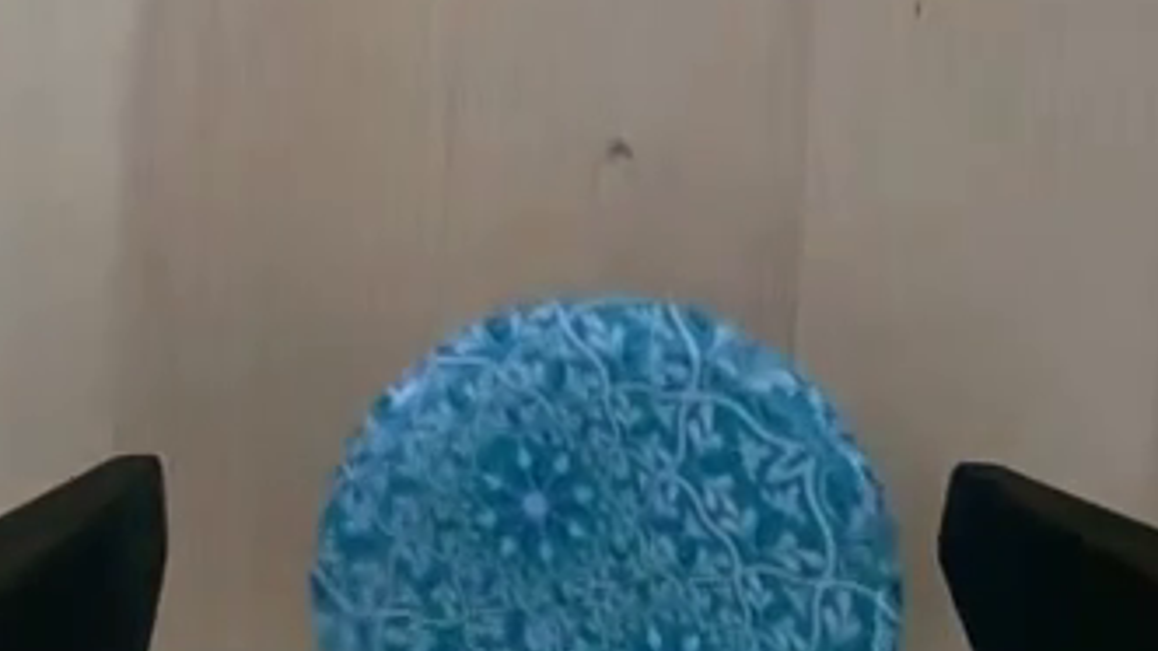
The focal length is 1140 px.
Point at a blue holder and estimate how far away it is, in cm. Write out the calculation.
Position in the image: (606, 593)
Edge pixels: (313, 591), (900, 591)
Apparent span = 900 - 313 = 587 px
Actual span ≈ 6.0 cm
Depth = focal length * actual span / apparent span = 1140 * 6.0 / 587 = 11.7 cm
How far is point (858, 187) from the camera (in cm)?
15.2
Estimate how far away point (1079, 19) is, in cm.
14.9
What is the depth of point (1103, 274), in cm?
14.8
